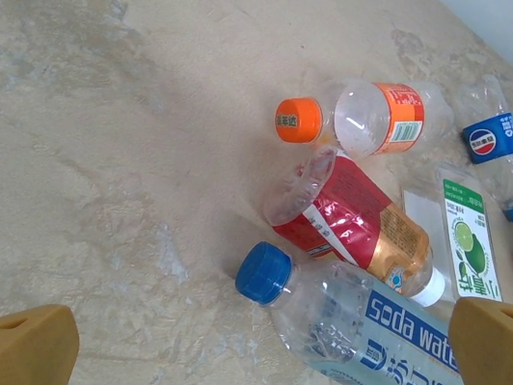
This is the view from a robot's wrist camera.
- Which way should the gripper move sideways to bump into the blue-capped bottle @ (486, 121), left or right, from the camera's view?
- Right.
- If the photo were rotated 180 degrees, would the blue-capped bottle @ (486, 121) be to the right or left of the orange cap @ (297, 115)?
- Left.
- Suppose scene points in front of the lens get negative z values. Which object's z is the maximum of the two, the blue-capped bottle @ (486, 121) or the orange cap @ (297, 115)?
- The orange cap.
